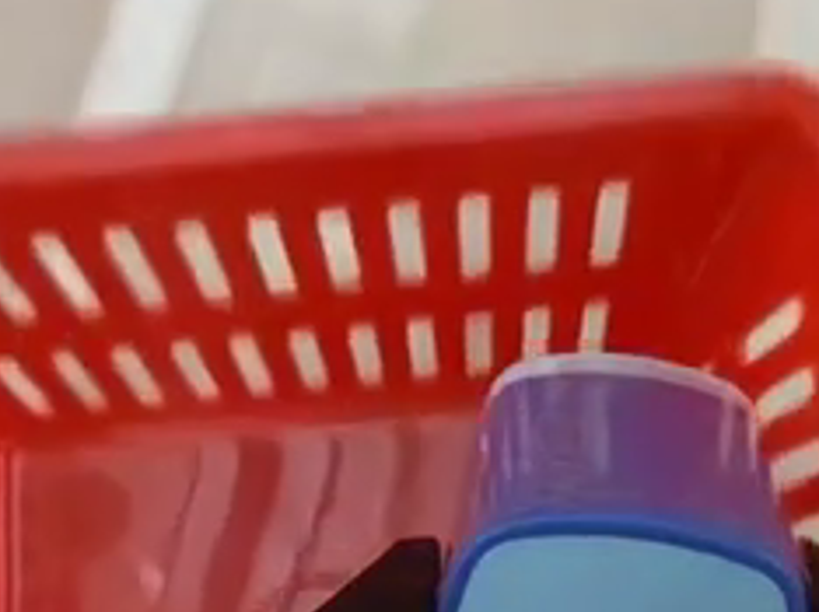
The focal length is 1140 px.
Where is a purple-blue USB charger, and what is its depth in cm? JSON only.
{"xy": [617, 540], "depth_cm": 8.2}
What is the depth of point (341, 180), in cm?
11.2
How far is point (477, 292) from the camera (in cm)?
13.2
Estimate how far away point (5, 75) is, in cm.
16.7
